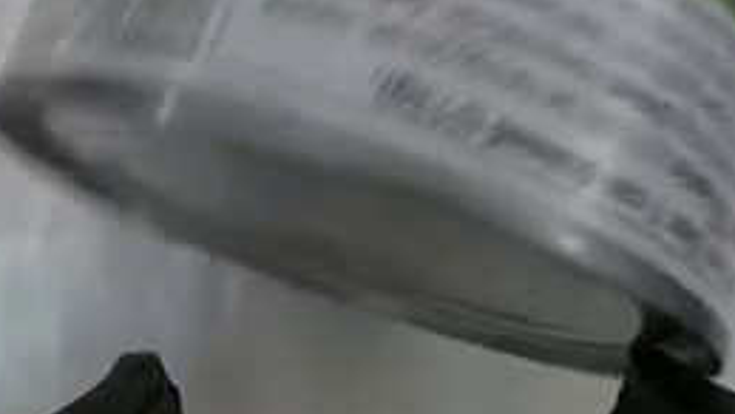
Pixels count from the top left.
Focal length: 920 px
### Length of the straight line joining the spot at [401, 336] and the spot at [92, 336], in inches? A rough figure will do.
2 in.

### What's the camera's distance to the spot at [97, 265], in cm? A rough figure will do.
14 cm.

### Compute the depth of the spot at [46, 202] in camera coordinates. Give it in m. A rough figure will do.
0.14 m.

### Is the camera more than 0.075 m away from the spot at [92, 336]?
Yep.

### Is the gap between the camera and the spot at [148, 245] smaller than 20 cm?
Yep.

